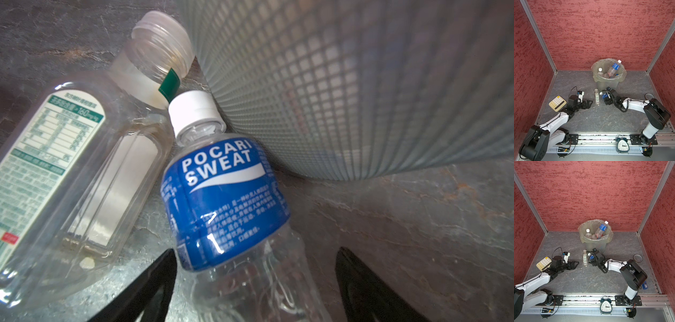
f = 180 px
To center the gripper on the blue-labelled bottle seen at (222,200), go left or right?
left

Looking through the wrist camera, do I go up or down to face the blue-labelled bottle seen at (222,200) head-on?
up

Work out how far the blue-labelled bottle seen at (222,200) is from the camera's viewpoint.
approximately 3 inches

